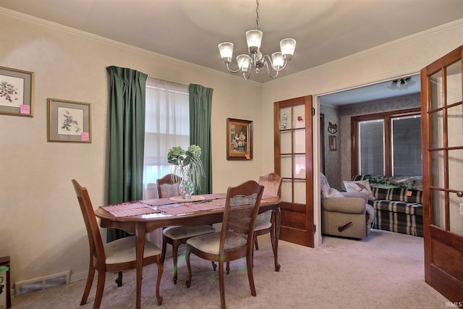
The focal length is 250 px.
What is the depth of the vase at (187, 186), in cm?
265.0
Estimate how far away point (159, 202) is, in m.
2.518
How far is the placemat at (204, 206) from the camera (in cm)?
234.4
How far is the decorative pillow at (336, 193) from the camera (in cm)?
414.1
